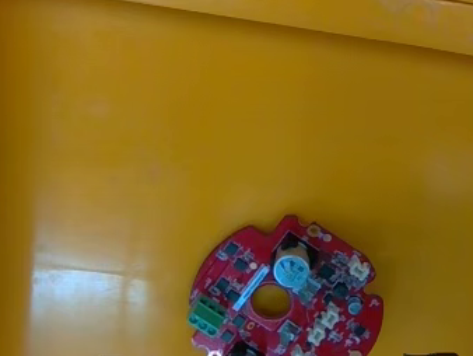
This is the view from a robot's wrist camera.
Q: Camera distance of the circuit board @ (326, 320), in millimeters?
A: about 259 millimeters
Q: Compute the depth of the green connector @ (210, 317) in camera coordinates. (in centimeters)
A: about 26 centimeters
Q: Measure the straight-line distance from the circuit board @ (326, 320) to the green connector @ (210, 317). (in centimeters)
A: about 5 centimeters
